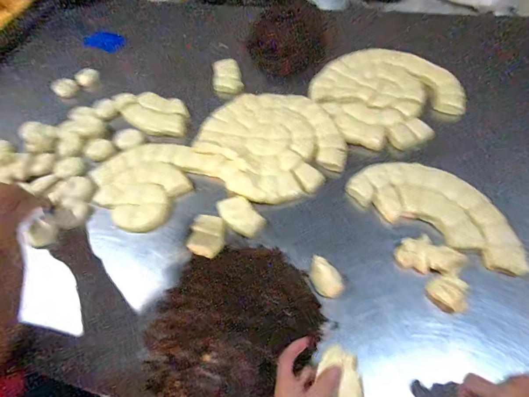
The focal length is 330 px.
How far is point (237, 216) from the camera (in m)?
0.660
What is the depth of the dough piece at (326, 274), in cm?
58.4
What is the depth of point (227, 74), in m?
0.931
